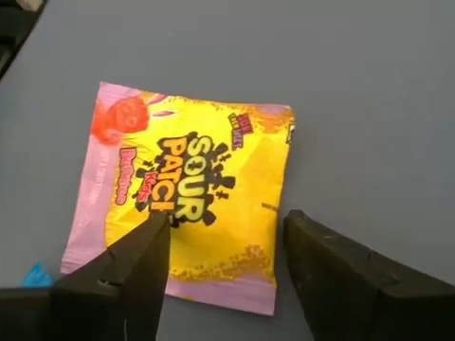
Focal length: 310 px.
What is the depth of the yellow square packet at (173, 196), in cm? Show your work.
Physical size ≈ 7.5 cm
Edges: (80, 185), (277, 210)
Apparent size = √((277 - 80)² + (210 - 185)²) = 199 px
Depth = focal length × physical size / apparent size = 310 × 7.5 / 199 = 11.7 cm
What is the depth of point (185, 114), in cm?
11.7
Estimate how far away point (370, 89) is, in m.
0.117
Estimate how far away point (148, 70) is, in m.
0.147
